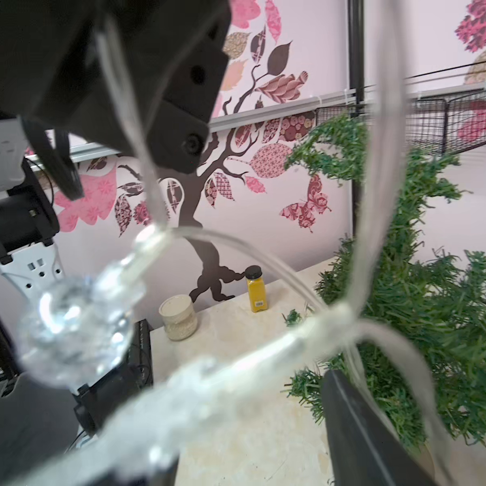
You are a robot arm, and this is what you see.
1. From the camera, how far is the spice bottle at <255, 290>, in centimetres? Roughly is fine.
68 centimetres
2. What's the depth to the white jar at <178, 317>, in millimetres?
640 millimetres
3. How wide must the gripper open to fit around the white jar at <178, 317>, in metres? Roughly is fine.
0.08 metres
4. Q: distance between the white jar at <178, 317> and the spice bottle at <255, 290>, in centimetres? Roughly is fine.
19 centimetres
